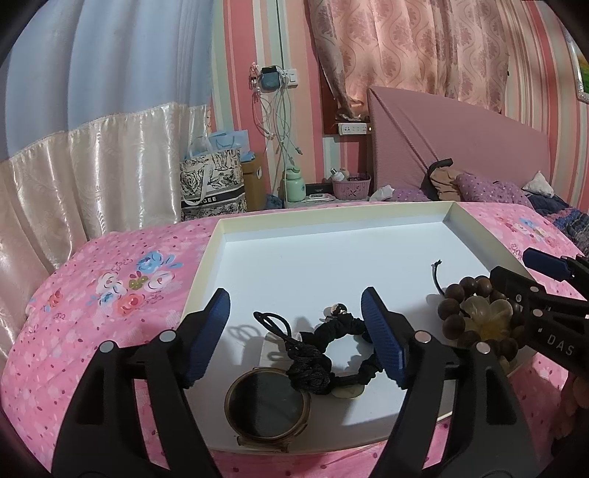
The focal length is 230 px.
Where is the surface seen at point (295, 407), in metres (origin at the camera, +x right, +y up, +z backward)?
(0.001, -0.083, -0.086)

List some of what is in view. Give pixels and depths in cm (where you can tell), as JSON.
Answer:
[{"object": "bottle", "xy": [294, 184], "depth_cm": 112.2}, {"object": "white tray", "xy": [330, 258], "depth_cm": 24.4}, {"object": "round dark compact", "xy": [267, 407], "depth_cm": 8.7}, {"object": "cord", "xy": [330, 352]}]

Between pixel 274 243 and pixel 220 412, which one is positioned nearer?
pixel 220 412

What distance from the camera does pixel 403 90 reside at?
2.902 ft

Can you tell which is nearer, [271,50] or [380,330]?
[380,330]

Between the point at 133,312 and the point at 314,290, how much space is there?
18.6 cm

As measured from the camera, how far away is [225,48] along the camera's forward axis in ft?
2.631

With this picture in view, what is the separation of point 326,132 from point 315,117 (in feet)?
0.307

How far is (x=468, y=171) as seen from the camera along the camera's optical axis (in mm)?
1012

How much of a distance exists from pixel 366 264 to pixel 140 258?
0.281 meters

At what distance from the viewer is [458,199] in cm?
84.7

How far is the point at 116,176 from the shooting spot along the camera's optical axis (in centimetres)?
41.5

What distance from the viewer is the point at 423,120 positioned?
3.040ft

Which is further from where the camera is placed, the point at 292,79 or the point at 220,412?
the point at 292,79

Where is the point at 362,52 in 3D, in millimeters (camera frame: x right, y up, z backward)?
(333, 892, -804)

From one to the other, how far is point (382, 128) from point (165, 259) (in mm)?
1052

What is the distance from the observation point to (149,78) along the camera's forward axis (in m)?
0.409

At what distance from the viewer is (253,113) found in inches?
39.39
